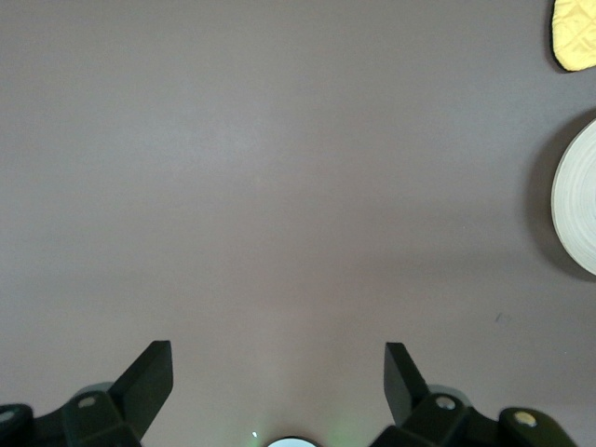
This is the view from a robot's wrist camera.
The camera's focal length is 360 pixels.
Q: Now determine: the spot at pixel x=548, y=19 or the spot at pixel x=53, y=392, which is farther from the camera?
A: spot at pixel x=53, y=392
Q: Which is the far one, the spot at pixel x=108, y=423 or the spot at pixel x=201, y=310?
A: spot at pixel x=201, y=310
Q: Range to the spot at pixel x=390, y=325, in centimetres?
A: 66.1
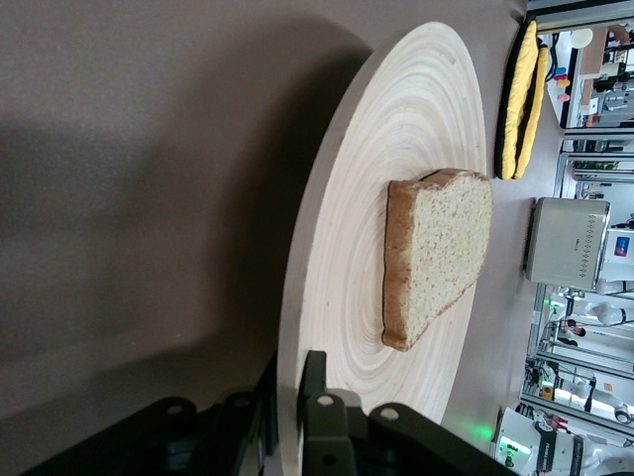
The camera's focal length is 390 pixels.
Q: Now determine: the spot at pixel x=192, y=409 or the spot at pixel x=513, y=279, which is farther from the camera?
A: spot at pixel x=513, y=279
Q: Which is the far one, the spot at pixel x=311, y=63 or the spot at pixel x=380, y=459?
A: spot at pixel x=311, y=63
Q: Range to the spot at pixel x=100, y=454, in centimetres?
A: 9.2
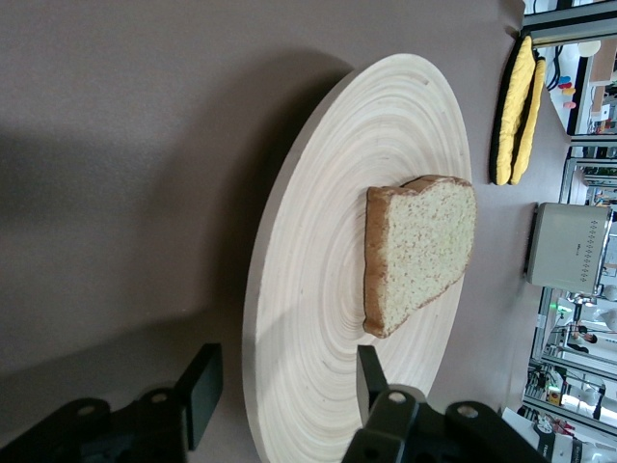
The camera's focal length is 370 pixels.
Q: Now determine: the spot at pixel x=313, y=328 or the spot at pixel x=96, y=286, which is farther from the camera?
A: spot at pixel x=313, y=328
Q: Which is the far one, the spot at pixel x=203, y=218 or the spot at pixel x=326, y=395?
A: spot at pixel x=326, y=395
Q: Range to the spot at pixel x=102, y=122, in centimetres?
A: 13.5
